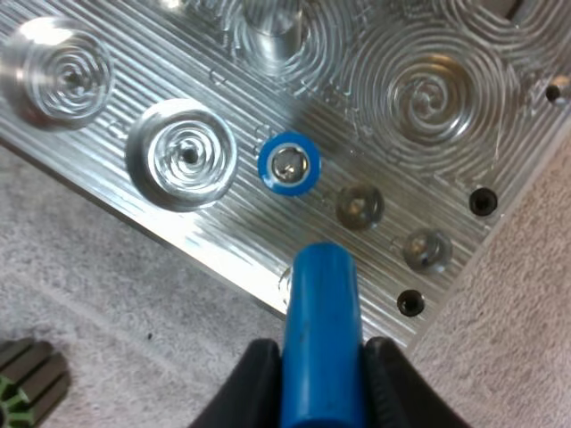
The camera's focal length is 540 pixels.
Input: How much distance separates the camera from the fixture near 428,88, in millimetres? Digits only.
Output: 197
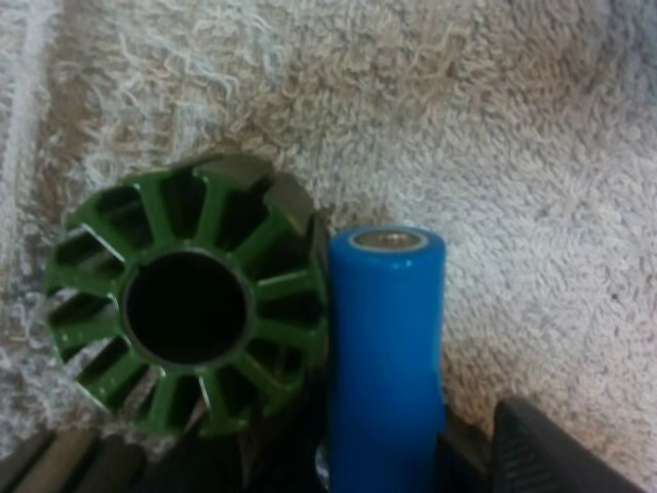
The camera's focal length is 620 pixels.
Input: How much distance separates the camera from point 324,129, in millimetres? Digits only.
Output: 123
